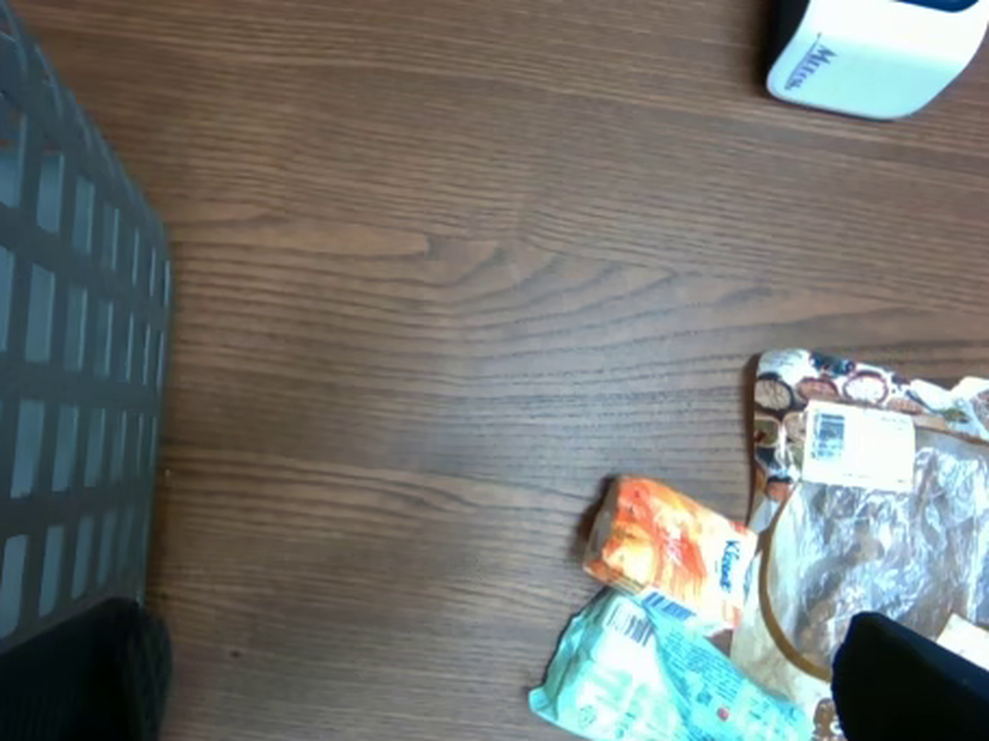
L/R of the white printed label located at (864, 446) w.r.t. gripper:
right
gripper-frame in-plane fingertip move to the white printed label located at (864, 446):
179 millimetres to the right, then 102 millimetres down
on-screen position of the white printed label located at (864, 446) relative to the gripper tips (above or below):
above
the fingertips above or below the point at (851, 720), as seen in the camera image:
above
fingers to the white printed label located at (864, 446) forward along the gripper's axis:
225 millimetres
